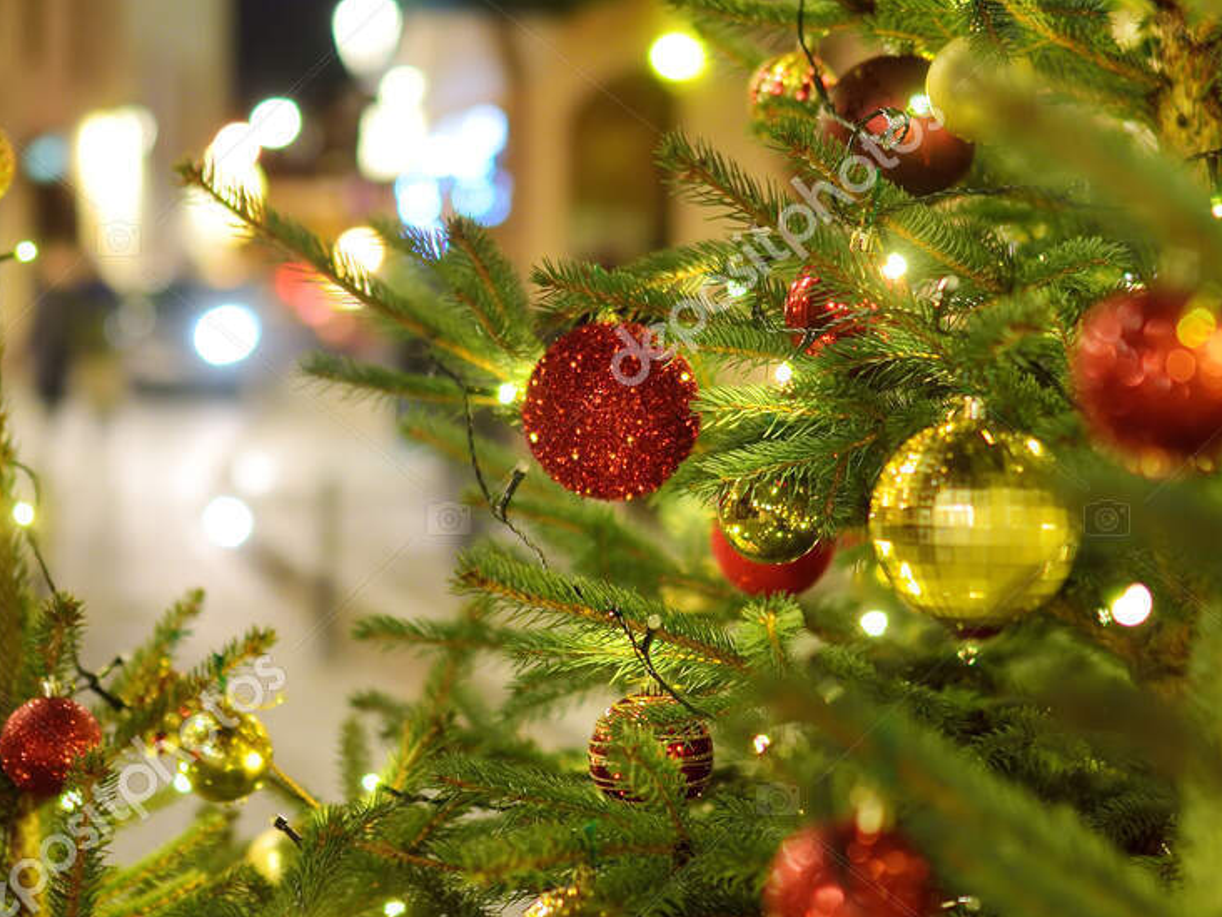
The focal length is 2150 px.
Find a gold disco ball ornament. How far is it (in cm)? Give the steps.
Position in the image: (970, 523)
Endpoints: (937, 425), (1009, 622)
Apparent span = sqrt((1009 - 937)^2 + (622 - 425)^2) = 210 px
Real span ≈ 8.5 cm
Depth = focal length * real span / apparent span = 2150 * 8.5 / 210 = 87.0 cm
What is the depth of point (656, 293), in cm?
97.3
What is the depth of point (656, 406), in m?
0.962
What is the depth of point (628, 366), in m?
0.961
